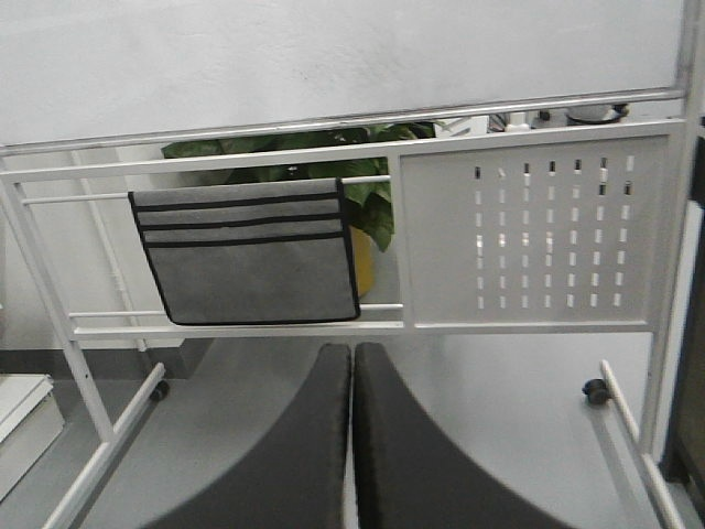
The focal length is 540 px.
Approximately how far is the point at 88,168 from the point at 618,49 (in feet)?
2.905

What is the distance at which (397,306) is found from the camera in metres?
1.047

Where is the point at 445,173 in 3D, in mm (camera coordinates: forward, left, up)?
(909, -160, 126)

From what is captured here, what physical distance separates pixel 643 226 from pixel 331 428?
95.7cm

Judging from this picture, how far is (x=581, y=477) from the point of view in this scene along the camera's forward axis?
117.7 cm

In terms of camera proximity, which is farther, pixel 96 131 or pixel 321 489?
pixel 96 131

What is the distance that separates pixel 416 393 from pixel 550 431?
1.124 ft

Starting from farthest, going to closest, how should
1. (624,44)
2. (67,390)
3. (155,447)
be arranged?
(67,390) > (155,447) > (624,44)

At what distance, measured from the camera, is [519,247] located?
3.121 ft

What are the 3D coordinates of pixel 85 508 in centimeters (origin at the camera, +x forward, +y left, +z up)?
(125.2, 60.2, -59.4)

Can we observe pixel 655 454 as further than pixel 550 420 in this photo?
No

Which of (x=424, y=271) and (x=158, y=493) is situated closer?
(x=424, y=271)

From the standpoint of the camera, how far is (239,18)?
84.0 cm

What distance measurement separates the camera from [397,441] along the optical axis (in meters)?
0.078

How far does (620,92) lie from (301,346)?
1.209 metres

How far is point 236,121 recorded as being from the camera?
3.008 feet

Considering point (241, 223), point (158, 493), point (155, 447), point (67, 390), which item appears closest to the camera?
point (241, 223)

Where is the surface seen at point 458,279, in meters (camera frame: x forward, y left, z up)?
(0.999, -0.200, -0.056)

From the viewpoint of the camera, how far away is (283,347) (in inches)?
68.56

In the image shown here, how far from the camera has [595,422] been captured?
1.310 m

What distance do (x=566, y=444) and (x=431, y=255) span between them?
626 millimetres

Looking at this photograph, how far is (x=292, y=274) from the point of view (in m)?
1.023

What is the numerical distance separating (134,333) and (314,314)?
393mm
